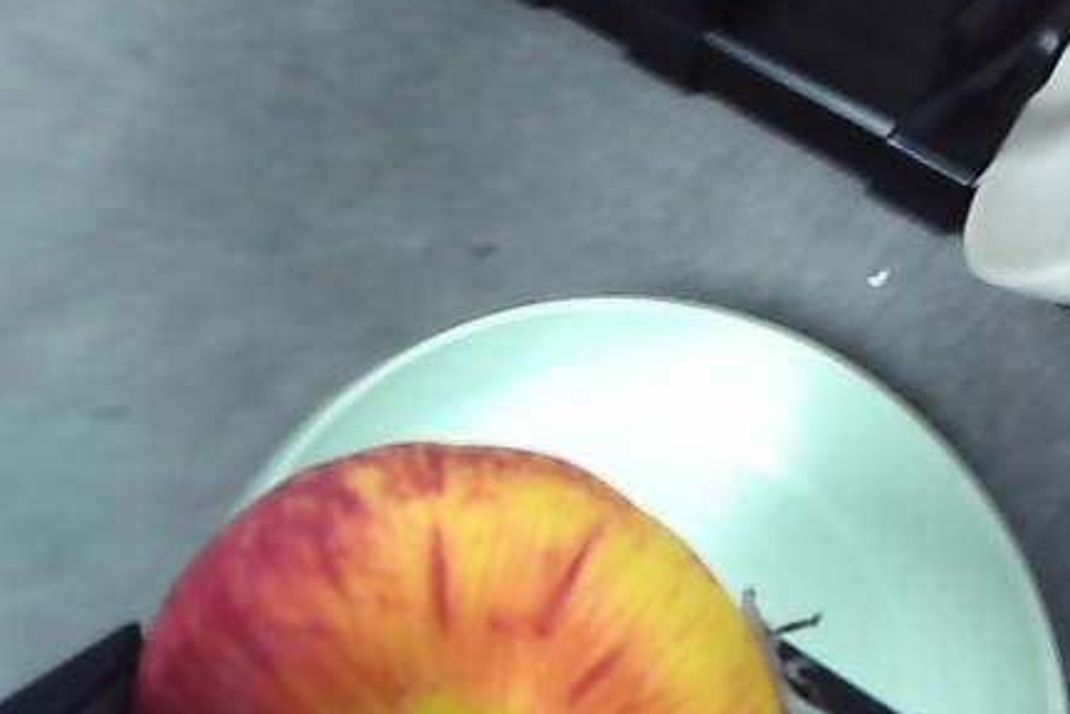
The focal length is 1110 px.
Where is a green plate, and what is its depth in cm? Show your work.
Position in the image: (819, 495)
Endpoints: (384, 364), (1040, 611)
Size in the image = √((1040 − 384)² + (611 − 364)²) = 701 px
Real size ≈ 16.2 cm
Distance = focal length × real size / size in the image = 1110 × 16.2 / 701 = 25.7 cm
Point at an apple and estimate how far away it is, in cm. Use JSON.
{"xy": [450, 697], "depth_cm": 10.3}
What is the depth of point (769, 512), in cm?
27.7
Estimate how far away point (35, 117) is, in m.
0.368
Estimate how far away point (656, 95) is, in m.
0.314
